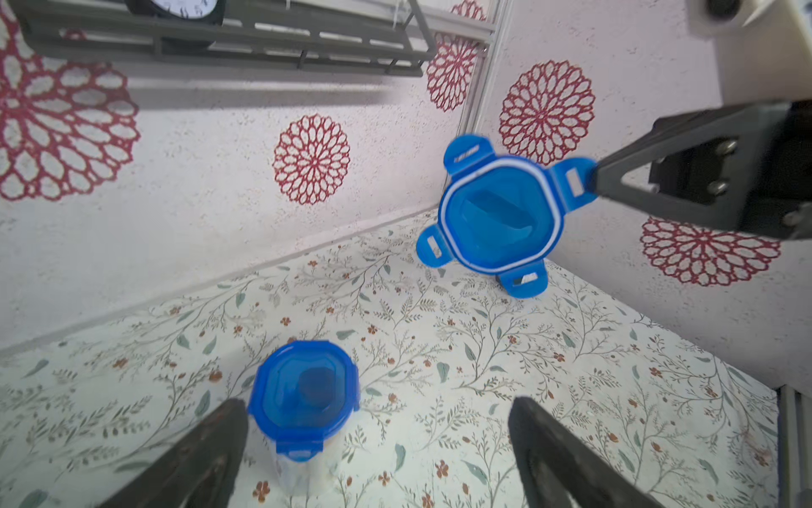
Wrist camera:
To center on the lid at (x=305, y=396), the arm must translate left.
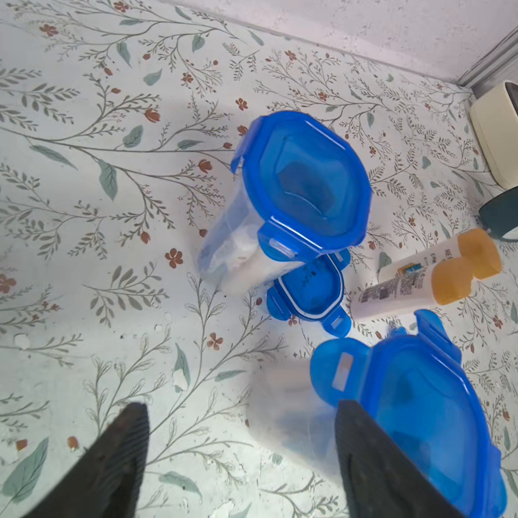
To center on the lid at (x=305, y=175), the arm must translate right.
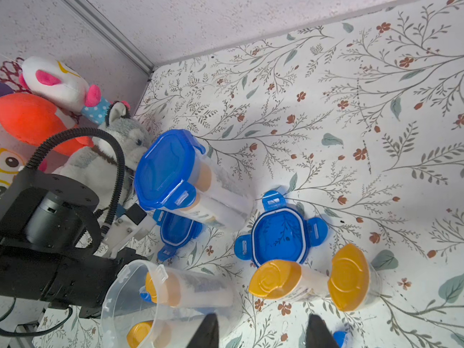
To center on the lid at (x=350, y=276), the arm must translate right.
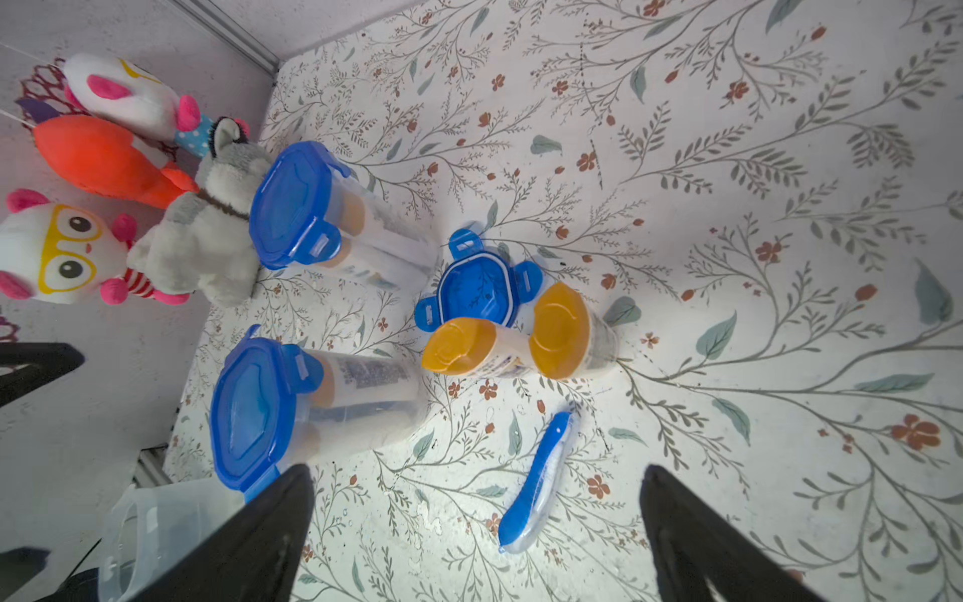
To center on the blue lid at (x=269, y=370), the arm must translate left.
